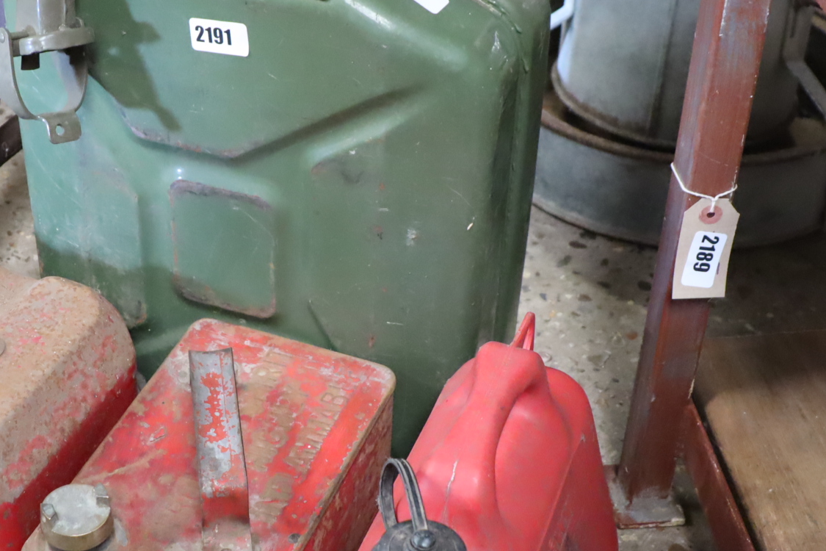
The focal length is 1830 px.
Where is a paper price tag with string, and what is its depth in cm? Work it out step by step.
Pixel: (704, 245)
Edge pixels: (697, 299), (711, 195)
Size in pixels = √((711 - 697)² + (299 - 195)²) = 105 px
Physical size ≈ 6.0 cm
Depth = focal length · physical size / size in pixels = 1830 · 6.0 / 105 = 104.6 cm
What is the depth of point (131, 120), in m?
1.167
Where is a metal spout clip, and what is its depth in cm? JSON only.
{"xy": [12, 92], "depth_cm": 115.0}
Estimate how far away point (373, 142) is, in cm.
110.0
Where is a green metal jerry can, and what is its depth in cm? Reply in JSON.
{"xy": [287, 79], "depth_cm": 109.3}
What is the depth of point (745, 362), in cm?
117.3
